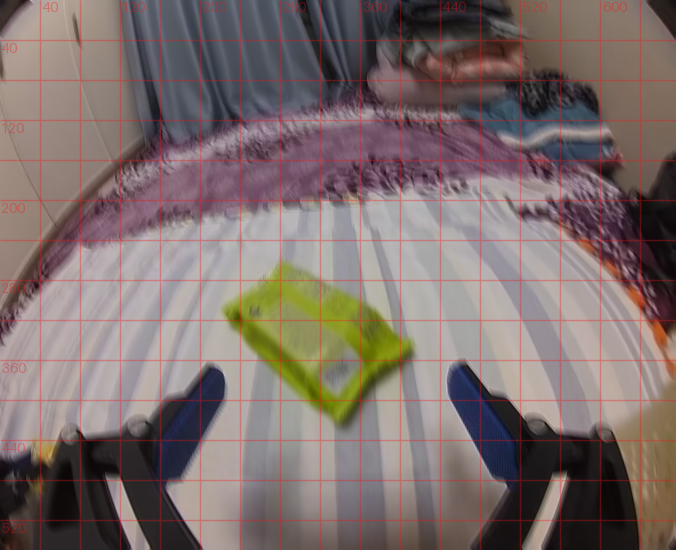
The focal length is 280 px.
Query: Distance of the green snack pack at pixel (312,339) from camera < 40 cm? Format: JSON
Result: {"value": true}
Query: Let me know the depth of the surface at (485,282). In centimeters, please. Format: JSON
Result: {"value_cm": 25.2}
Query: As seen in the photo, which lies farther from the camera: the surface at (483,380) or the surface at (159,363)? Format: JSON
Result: {"value": "surface at (159,363)"}
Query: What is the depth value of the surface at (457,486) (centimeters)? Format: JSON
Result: {"value_cm": 12.6}
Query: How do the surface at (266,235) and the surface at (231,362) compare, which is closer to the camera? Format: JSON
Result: {"value": "surface at (231,362)"}
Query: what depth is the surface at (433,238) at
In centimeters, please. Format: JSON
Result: {"value_cm": 32.6}
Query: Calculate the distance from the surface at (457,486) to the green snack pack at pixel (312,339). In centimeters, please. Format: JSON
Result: {"value_cm": 14.0}
